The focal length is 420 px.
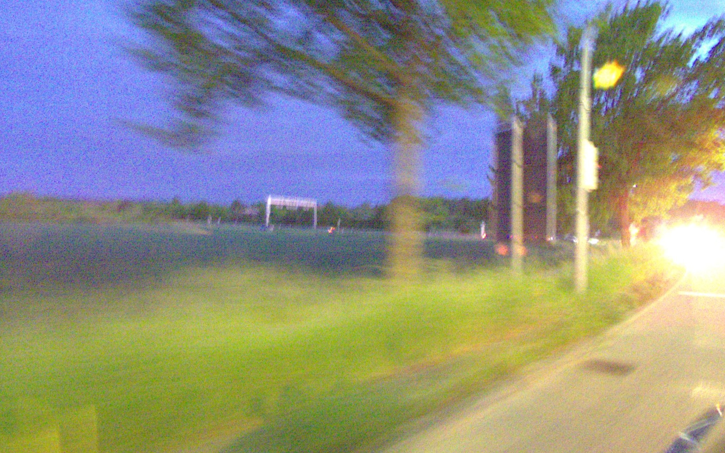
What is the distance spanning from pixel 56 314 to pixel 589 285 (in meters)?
14.3

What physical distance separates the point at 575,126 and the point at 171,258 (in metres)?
29.0

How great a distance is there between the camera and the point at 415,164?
608cm

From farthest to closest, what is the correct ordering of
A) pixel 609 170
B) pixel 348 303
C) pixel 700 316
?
pixel 609 170 > pixel 348 303 > pixel 700 316

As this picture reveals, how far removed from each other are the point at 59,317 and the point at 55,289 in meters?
6.22

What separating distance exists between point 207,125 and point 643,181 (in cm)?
2121

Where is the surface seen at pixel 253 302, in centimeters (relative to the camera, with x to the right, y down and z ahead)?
(-359, 241, 1378)

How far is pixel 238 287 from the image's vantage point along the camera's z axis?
18541 millimetres

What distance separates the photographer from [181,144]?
6867 mm

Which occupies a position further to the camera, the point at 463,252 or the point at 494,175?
the point at 463,252

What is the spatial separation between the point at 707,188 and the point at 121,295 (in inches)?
1437

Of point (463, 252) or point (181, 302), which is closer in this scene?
point (181, 302)

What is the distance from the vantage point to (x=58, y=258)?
3112cm

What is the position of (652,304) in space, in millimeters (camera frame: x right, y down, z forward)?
(5678, 1476, 8386)

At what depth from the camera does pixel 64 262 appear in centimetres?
2864

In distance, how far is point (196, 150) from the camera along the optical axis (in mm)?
6938

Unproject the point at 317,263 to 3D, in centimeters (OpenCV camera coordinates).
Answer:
(-333, 261, 3062)

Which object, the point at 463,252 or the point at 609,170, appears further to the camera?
the point at 463,252

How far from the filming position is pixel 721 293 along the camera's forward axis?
1062cm

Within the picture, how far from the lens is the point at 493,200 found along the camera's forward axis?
1081cm

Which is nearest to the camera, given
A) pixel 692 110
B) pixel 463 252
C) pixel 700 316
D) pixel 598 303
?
pixel 598 303

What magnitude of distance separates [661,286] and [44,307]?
1757 centimetres

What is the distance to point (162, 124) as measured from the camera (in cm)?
665
